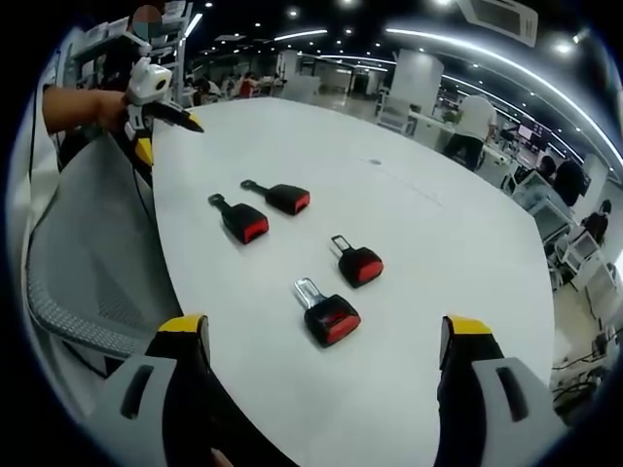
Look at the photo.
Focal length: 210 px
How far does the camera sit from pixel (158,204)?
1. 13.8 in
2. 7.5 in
1.
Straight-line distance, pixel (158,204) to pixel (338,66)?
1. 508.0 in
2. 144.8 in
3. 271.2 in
3.
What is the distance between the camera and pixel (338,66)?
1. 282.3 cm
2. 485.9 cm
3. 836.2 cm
2.
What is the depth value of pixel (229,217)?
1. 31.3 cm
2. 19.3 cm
1.
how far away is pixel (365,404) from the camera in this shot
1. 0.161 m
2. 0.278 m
1.
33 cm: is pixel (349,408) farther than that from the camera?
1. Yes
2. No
2.
